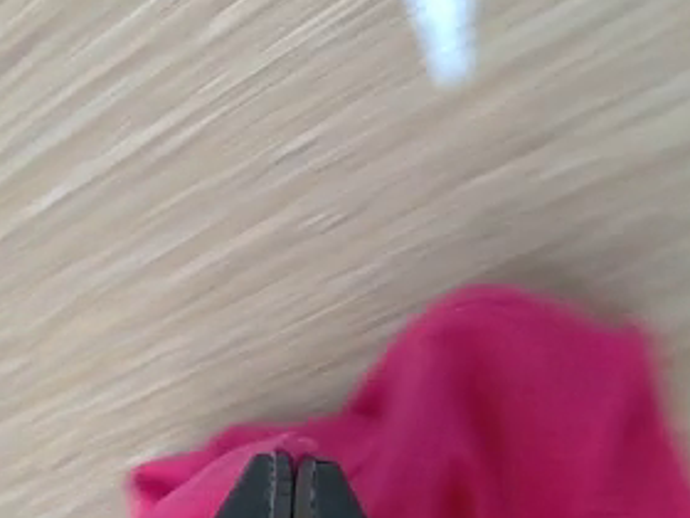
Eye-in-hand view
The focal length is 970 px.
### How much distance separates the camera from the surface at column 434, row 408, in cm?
21.5

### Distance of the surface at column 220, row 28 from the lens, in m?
0.281

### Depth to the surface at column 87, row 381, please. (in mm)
295

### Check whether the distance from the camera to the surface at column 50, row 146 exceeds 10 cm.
Yes

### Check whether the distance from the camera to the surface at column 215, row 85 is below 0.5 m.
Yes

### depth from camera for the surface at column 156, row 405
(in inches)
11.1

